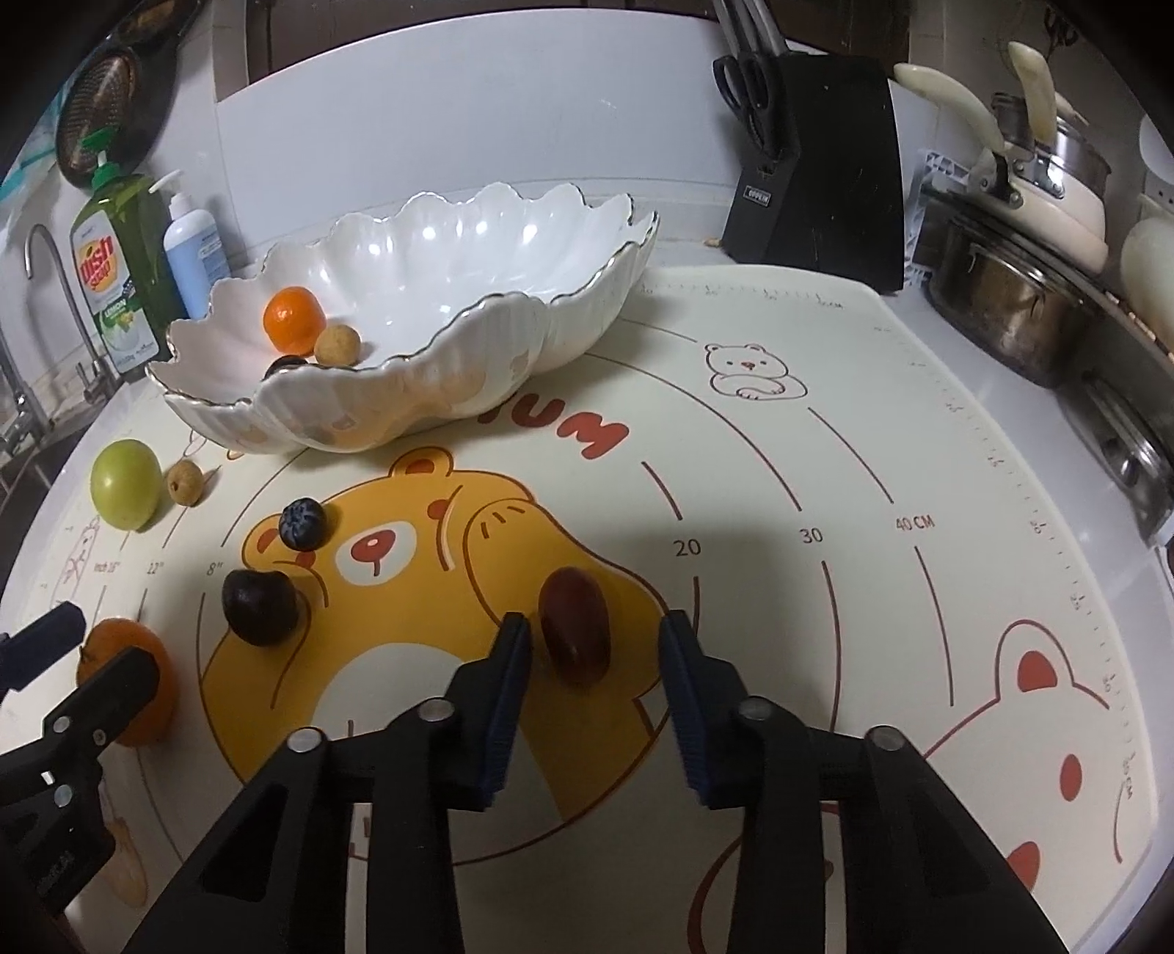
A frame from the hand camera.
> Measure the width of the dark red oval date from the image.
1.9 centimetres
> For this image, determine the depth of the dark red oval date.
11.9 centimetres
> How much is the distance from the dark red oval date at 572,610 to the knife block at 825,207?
36.3 centimetres
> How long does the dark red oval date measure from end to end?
3.4 centimetres
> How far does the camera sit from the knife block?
27.1 centimetres
